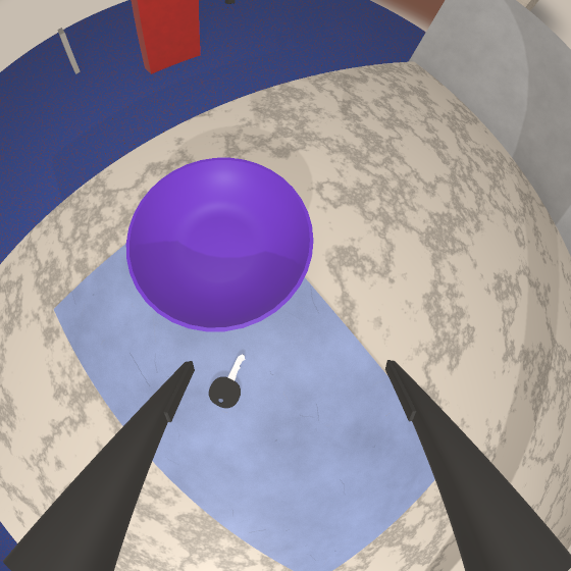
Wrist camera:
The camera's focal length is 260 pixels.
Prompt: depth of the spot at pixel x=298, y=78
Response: Somewhere near 126.7 centimetres.

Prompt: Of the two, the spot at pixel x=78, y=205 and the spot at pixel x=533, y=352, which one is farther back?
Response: The spot at pixel x=533, y=352 is further away.

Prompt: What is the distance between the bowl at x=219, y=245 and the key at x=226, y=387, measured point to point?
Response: About 12.4 centimetres, straight-line.

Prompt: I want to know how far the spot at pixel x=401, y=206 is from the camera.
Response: About 28.1 centimetres.

